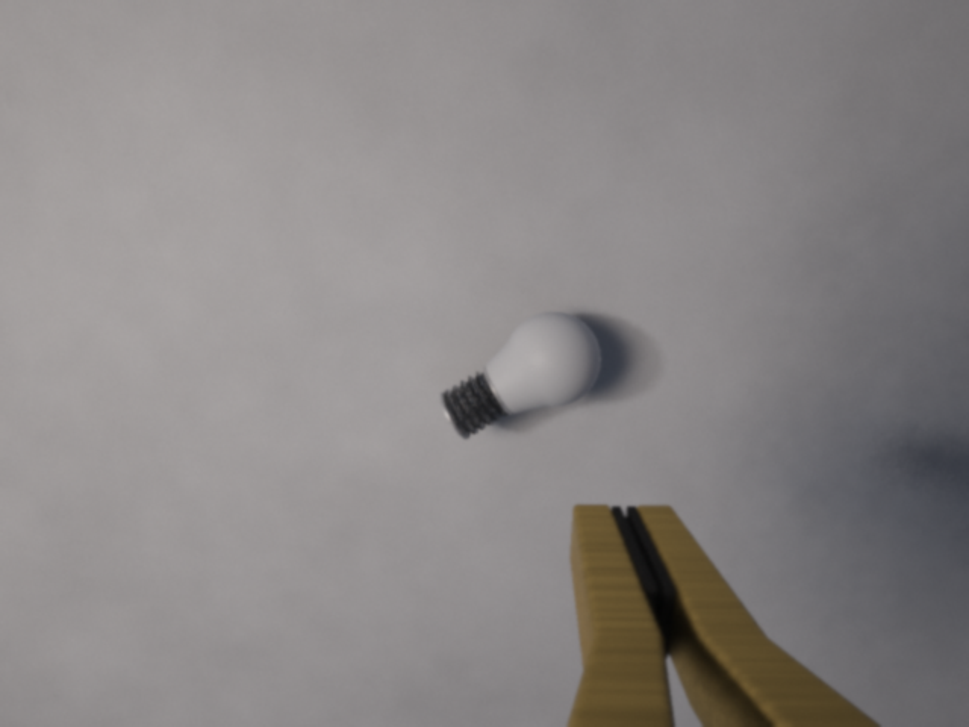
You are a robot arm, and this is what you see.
1. Does the bulb lie closer than 5 centimetres to the tips of the claw? Format: JSON
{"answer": false}
2. Hey, is the hand aimed at the spot at (429, 93) to within about 4 centimetres? Format: JSON
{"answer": false}
3. What distance along the pointing axis separates the jaws from the spot at (93, 209), in centimeters? Format: JSON
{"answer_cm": 9.3}
4. What is the Euclidean distance from the gripper fingertips to the spot at (12, 411), in centimeters? Format: JSON
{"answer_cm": 20.0}
5. What left-right and up-down translation of the end effector aligns it with the spot at (93, 209), leaving depth alone, in centimeters? Format: JSON Positive means right and down.
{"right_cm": -13.9, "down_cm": -5.0}
6. How much reach is still needed along the approach axis to get level with the spot at (429, 93), in centimeters? Format: JSON
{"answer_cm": 9.5}
